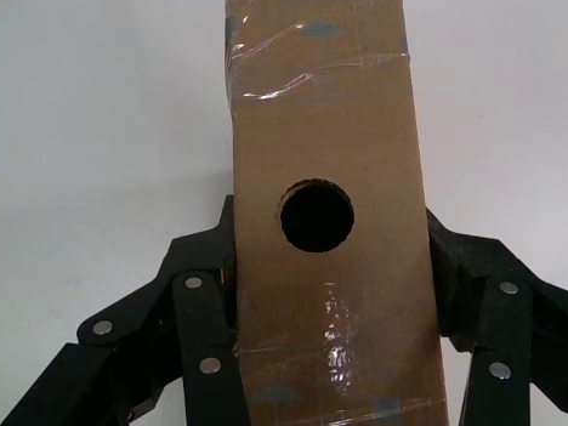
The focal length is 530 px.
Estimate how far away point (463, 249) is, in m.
0.132
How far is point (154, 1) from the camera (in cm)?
40.4
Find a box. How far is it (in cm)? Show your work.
Position in the image: (341, 369)
Edges: (235, 201), (421, 182)
Size in the image = √((421 − 235)² + (201 − 182)²) = 187 px
Actual size ≈ 4.8 cm
Distance from the camera = focal length × actual size ÷ size in the image = 530 × 4.8 ÷ 187 = 13.6 cm
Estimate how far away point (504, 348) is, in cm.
9.5
